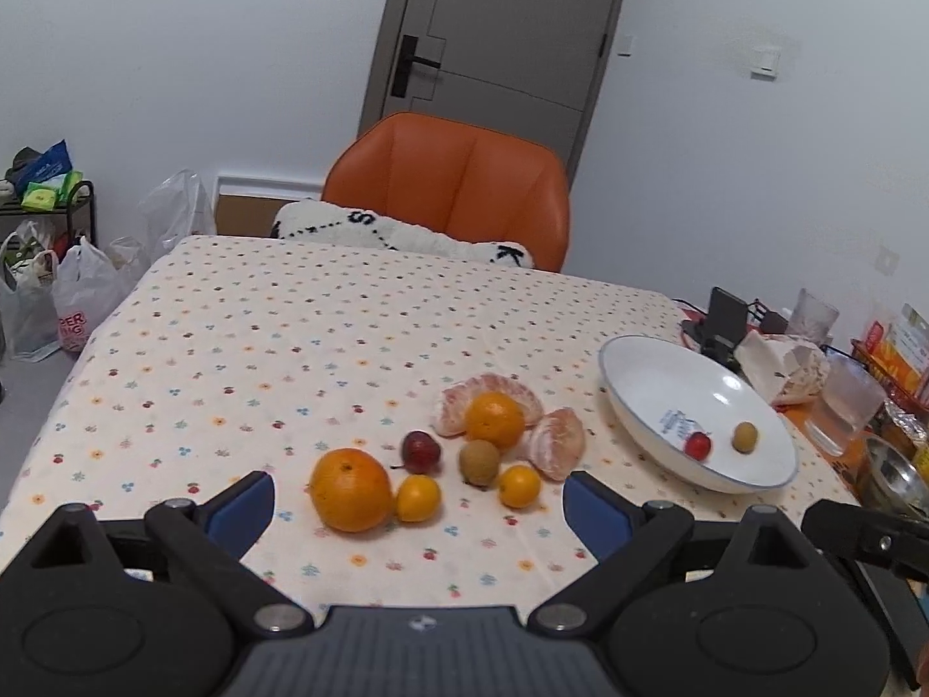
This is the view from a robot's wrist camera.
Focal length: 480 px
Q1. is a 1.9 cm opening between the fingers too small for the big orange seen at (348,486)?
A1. Yes.

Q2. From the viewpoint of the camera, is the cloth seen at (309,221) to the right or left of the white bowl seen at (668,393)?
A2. Left.

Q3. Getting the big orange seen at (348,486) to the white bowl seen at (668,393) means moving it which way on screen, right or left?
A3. Right.

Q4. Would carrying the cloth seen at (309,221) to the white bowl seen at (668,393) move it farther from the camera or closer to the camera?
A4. Closer.

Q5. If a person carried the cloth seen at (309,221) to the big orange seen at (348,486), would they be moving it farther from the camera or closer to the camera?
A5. Closer.

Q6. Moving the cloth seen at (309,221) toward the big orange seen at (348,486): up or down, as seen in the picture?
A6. Down.

